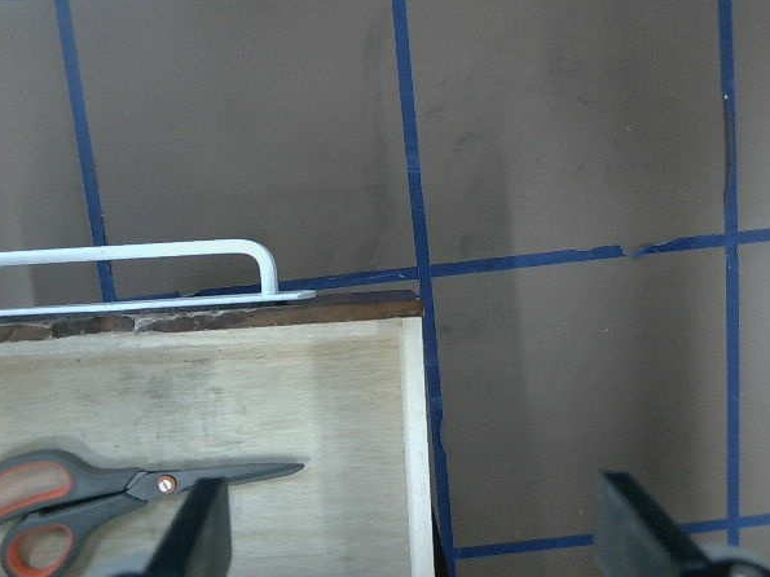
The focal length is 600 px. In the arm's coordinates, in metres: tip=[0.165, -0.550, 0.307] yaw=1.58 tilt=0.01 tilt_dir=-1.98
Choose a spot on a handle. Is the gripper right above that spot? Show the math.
Handle: pixel (27, 483)
Where the gripper would land: (385, 334)
Error right in the picture ~ -0.221 m
Error up in the picture ~ -0.088 m
Picture right, in the arm's axes = (cos(yaw), sin(yaw)) = (cos(1.58), sin(1.58)) = (-0.009, 1.000)
Picture up, in the arm's axes = (-sin(yaw), cos(yaw)) = (-1.000, -0.009)
Move = error right * picture right + error up * picture up = -0.221 * (-0.009, 1.000) + (-0.088) * (-1.000, -0.009) = (0.090, -0.220) m
Target = tip + move = (0.165, -0.550) + (0.090, -0.220) = (0.255, -0.770) m
Distance to move = sqrt(0.090**2 + (-0.220)**2) = 0.238 m
Lined up (within 0.02 m)? 0.238 >= 0.02, so no
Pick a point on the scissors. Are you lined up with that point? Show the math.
Scissors: pixel (65, 496)
Where the gripper would land: (385, 334)
Error right in the picture ~ -0.196 m
Error up in the picture ~ -0.094 m
Picture right, in the arm's axes = (cos(yaw), sin(yaw)) = (cos(1.58), sin(1.58)) = (-0.009, 1.000)
Picture up, in the arm's axes = (-sin(yaw), cos(yaw)) = (-1.000, -0.009)
Move = error right * picture right + error up * picture up = -0.196 * (-0.009, 1.000) + (-0.094) * (-1.000, -0.009) = (0.096, -0.195) m
Target = tip + move = (0.165, -0.550) + (0.096, -0.195) = (0.261, -0.745) m
Distance to move = sqrt(0.096**2 + (-0.195)**2) = 0.217 m
Lined up (within 0.02 m)? 0.217 >= 0.02, so no
